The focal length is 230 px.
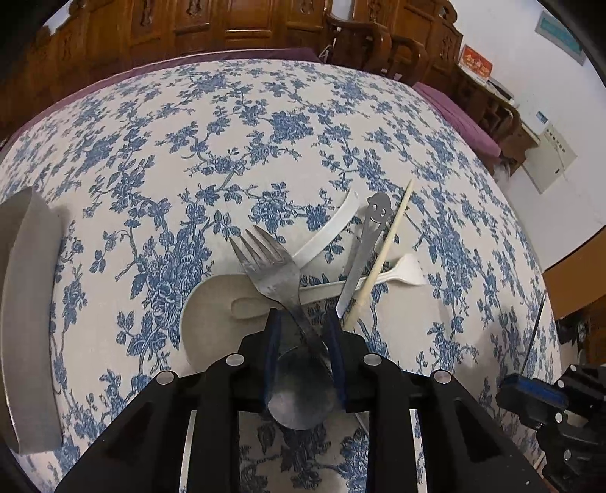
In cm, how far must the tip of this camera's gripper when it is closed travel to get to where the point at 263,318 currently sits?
2.2

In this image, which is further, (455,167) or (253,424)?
(455,167)

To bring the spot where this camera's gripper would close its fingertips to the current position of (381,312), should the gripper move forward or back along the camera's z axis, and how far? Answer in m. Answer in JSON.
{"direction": "forward", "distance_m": 0.020}

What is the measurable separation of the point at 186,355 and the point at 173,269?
56mm

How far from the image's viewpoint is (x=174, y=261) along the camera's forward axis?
13.8 centimetres

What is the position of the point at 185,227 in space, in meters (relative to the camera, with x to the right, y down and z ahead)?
(-0.084, -0.022, 0.151)

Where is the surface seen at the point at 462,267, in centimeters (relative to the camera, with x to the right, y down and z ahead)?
(15.1, 0.9, 18.4)

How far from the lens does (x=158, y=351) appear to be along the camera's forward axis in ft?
0.37

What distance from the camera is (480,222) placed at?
0.736 ft

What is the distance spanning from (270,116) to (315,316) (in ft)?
0.72

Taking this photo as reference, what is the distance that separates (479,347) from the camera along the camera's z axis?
5.91 inches

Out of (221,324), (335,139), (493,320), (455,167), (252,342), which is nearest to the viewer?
(252,342)

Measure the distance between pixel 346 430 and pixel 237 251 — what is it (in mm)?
133

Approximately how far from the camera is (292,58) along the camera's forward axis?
2.098ft

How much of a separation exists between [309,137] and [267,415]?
0.802ft

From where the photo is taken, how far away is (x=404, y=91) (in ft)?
1.29

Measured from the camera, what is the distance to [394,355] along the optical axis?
138mm

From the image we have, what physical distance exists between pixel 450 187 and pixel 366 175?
4.90 inches

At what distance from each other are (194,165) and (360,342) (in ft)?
0.62

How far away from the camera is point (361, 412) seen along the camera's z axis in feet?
0.39

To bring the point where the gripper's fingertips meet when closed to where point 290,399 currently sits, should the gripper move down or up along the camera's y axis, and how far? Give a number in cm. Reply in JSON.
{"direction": "down", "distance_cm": 4.1}

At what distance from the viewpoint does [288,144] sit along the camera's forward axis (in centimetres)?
20.9

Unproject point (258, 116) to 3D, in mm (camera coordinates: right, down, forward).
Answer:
(-50, -160, 226)

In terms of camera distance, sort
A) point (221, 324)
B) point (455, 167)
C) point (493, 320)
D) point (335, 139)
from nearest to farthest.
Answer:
point (221, 324), point (493, 320), point (335, 139), point (455, 167)

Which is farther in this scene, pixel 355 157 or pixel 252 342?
pixel 355 157

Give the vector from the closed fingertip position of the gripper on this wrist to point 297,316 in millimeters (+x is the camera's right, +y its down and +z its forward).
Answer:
(-3, -1, 4)

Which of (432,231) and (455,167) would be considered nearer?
(432,231)
